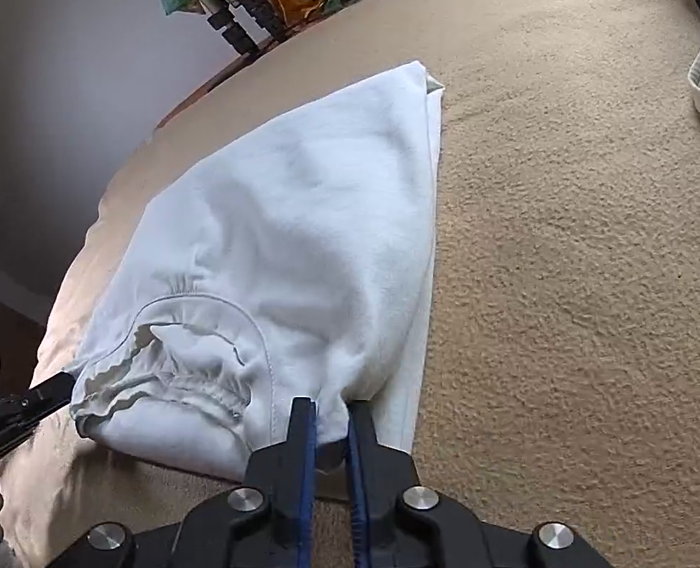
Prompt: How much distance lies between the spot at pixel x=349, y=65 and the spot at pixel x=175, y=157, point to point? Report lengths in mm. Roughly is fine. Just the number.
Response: 228

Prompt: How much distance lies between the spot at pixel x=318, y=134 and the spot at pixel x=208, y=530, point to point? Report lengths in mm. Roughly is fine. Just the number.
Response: 188

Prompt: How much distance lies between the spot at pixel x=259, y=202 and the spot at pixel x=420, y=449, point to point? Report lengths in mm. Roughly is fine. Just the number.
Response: 128

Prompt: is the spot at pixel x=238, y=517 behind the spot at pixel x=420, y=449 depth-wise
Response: Nope

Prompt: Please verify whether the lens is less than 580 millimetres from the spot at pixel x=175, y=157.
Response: Yep

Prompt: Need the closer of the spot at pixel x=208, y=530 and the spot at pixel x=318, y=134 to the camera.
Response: spot at pixel x=208, y=530

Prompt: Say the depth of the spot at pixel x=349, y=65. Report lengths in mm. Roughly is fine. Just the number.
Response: 296

